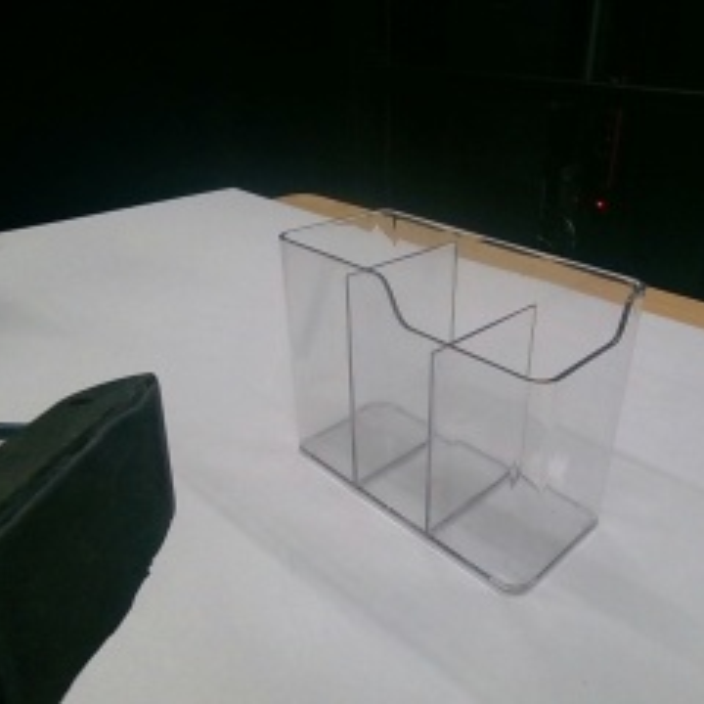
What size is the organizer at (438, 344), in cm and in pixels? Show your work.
Physical span ~ 13.2 cm
Edges: (291, 355), (610, 446)
Apparent span = sqrt((610 - 291)**2 + (446 - 355)**2) = 332 px
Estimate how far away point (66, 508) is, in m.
0.064
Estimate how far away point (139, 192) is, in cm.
121.4
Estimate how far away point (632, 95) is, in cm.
109.4
